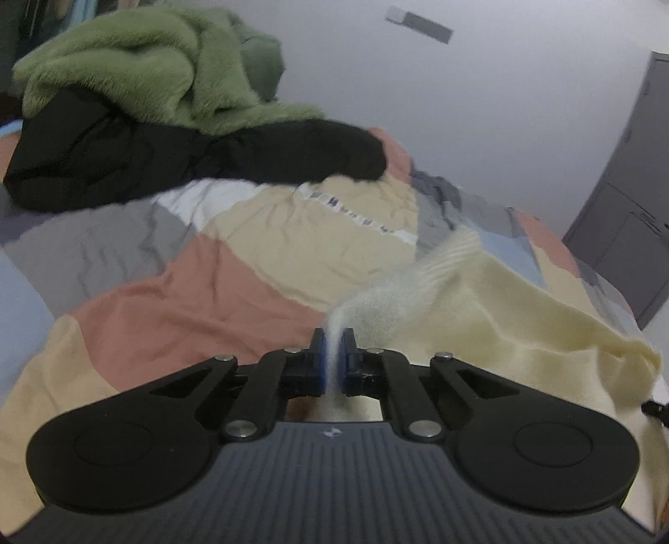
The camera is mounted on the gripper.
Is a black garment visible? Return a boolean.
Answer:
true
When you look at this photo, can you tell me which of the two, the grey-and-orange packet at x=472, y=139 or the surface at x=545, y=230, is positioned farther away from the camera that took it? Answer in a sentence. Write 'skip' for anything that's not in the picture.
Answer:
skip
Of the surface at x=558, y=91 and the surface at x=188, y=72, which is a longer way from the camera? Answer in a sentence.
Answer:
The surface at x=558, y=91 is farther.
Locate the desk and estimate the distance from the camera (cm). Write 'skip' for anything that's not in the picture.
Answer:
skip
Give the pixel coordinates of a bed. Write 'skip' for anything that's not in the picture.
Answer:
x=176, y=301
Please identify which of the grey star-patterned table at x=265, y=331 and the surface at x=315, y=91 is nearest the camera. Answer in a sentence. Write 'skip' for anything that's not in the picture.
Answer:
skip
